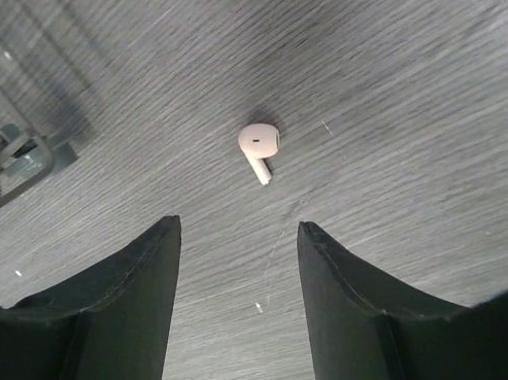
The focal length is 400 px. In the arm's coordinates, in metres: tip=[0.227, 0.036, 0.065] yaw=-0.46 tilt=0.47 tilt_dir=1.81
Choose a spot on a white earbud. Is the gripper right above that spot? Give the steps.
White earbud: at (258, 138)
Going straight down, the gripper lands at: (269, 171)
Gap right in the picture ≈ -0.004 m
Gap up in the picture ≈ 0.019 m
Picture right, in the arm's axes = (cos(yaw), sin(yaw)) = (cos(-0.46), sin(-0.46)) = (0.896, -0.444)
Picture up, in the arm's axes = (-sin(yaw), cos(yaw)) = (0.444, 0.896)
Move = gap right * picture right + gap up * picture up = -0.004 * (0.896, -0.444) + 0.019 * (0.444, 0.896) = (0.005, 0.019) m
Target = tip + move = (0.227, 0.036) + (0.005, 0.019) = (0.232, 0.055) m
Length of the move = sqrt(0.005^2 + 0.019^2) = 0.01965 m
Lined up (within 0.02 m)? 0.01965 < 0.02, so yes
